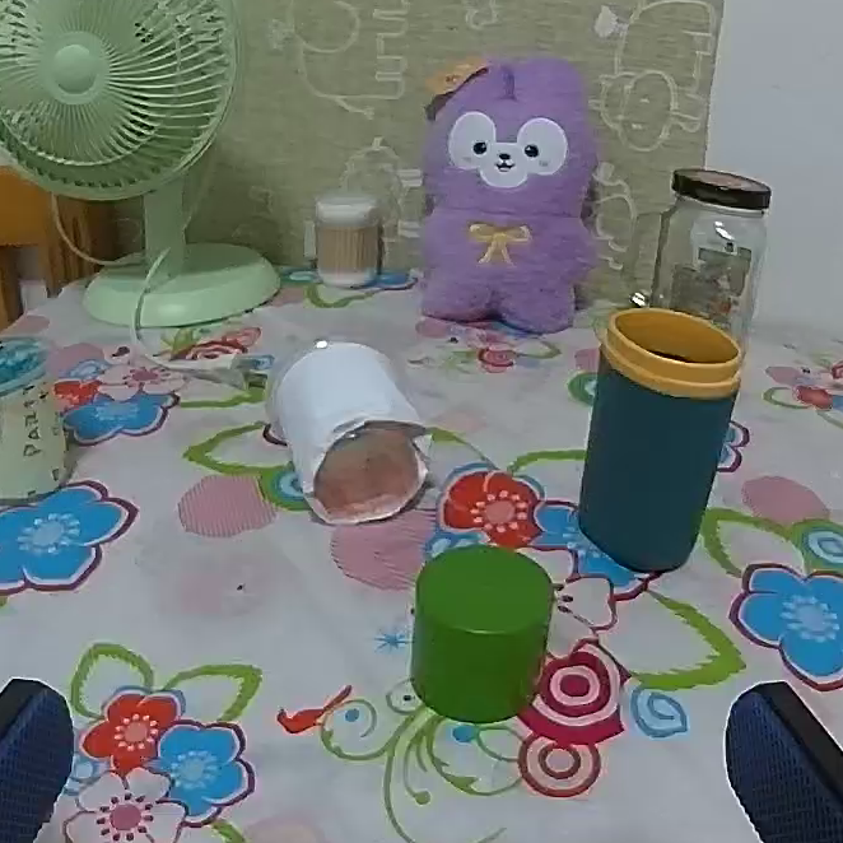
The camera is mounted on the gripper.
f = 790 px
Q1. Would you say the small green cup at pixel [483, 634] or the white cup at pixel [352, 424] is farther from the camera?
A1. The white cup.

Q2. how wide would u say the small green cup at pixel [483, 634] is
Roughly is fine.
A2. ~5 cm.

Q3. Could you estimate how far the flowered cloth is from the camera? Roughly is fine.
A3. ~34 cm.

